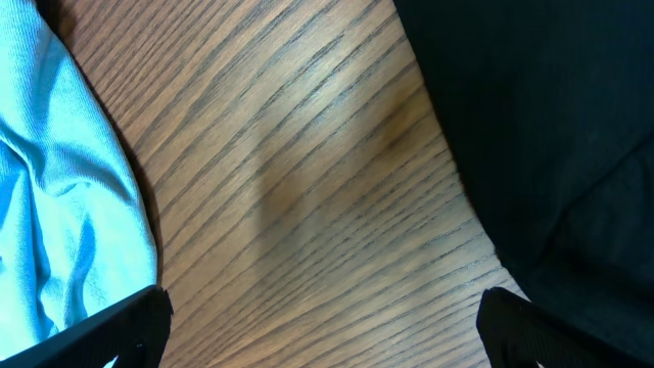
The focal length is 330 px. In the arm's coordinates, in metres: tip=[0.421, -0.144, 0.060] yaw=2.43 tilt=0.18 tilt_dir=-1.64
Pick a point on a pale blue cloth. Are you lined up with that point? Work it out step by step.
Pale blue cloth: pixel (78, 261)
Going straight down, the gripper lands at: (339, 216)
Offset right in the image ~ -0.146 m
Offset up in the image ~ -0.036 m
Image right, in the arm's axes = (cos(yaw), sin(yaw)) = (cos(2.43), sin(2.43)) = (-0.757, 0.653)
Image up, in the arm's axes = (-sin(yaw), cos(yaw)) = (-0.653, -0.757)
Move = offset right * image right + offset up * image up = -0.146 * (-0.757, 0.653) + (-0.036) * (-0.653, -0.757) = (0.134, -0.068) m
New position = tip + move = (0.421, -0.144) + (0.134, -0.068) = (0.555, -0.212) m
Distance to move = sqrt(0.134**2 + (-0.068)**2) = 0.150 m
Lined up (within 0.02 m)? 0.150 >= 0.02, so no
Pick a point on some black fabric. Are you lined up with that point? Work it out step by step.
Black fabric: pixel (536, 65)
Going straight down, the gripper lands at: (339, 216)
Offset right in the image ~ 0.076 m
Offset up in the image ~ 0.068 m
Image right, in the arm's axes = (cos(yaw), sin(yaw)) = (cos(2.43), sin(2.43)) = (-0.757, 0.653)
Image up, in the arm's axes = (-sin(yaw), cos(yaw)) = (-0.653, -0.757)
Move = offset right * image right + offset up * image up = 0.076 * (-0.757, 0.653) + 0.068 * (-0.653, -0.757) = (-0.102, -0.002) m
New position = tip + move = (0.421, -0.144) + (-0.102, -0.002) = (0.319, -0.146) m
Distance to move = sqrt((-0.102)**2 + (-0.002)**2) = 0.102 m
Lined up (within 0.02 m)? 0.102 >= 0.02, so no
